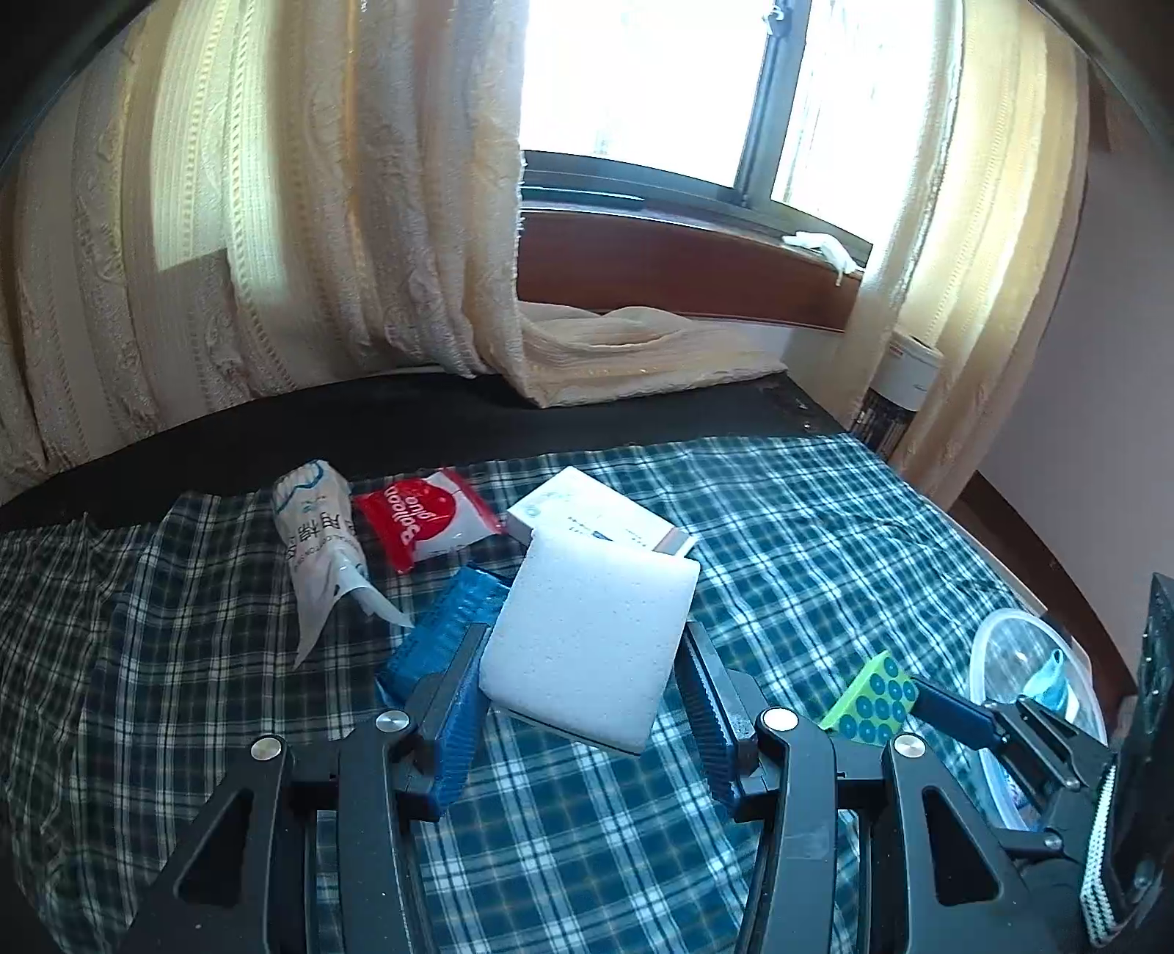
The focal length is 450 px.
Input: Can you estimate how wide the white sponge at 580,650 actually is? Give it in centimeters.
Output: 4.2 centimeters
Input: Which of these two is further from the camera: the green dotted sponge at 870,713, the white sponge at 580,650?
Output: The green dotted sponge
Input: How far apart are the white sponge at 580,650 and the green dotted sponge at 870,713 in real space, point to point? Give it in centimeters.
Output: 12.8 centimeters
